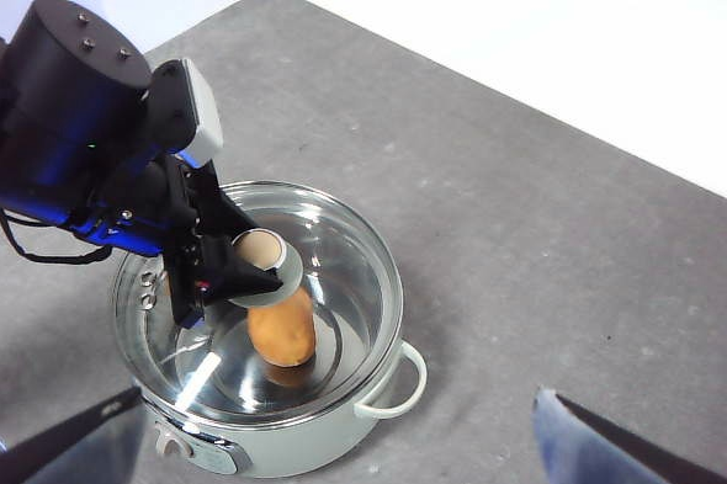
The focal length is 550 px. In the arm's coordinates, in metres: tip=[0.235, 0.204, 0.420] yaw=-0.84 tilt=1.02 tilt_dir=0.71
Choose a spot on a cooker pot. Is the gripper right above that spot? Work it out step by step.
Cooker pot: at (309, 425)
Where the gripper would land: below the picture
Error right in the picture ≈ -0.011 m
Error up in the picture ≈ 0.115 m
Picture right, in the arm's axes = (cos(yaw), sin(yaw)) = (cos(-0.84), sin(-0.84)) = (0.667, -0.745)
Picture up, in the arm's axes = (-sin(yaw), cos(yaw)) = (0.745, 0.667)
Move = error right × picture right + error up × picture up = -0.011 × (0.667, -0.745) + 0.115 × (0.745, 0.667) = (0.078, 0.085) m
New position = tip + move = (0.235, 0.204) + (0.078, 0.085) = (0.313, 0.289) m
Length of the move = √(0.078² + 0.085²) = 0.115 m
Lined up (within 0.02 m)? 0.115 ≥ 0.02, so no
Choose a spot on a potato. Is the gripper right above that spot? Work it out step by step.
Potato: at (281, 330)
Where the gripper would land: below the picture
Error right in the picture ≈ -0.041 m
Error up in the picture ≈ 0.211 m
Picture right, in the arm's axes = (cos(yaw), sin(yaw)) = (cos(-0.84), sin(-0.84)) = (0.667, -0.745)
Picture up, in the arm's axes = (-sin(yaw), cos(yaw)) = (0.745, 0.667)
Move = error right × picture right + error up × picture up = -0.041 × (0.667, -0.745) + 0.211 × (0.745, 0.667) = (0.130, 0.171) m
New position = tip + move = (0.235, 0.204) + (0.130, 0.171) = (0.365, 0.375) m
Length of the move = √(0.130² + 0.171²) = 0.215 m
Lined up (within 0.02 m)? 0.215 ≥ 0.02, so no
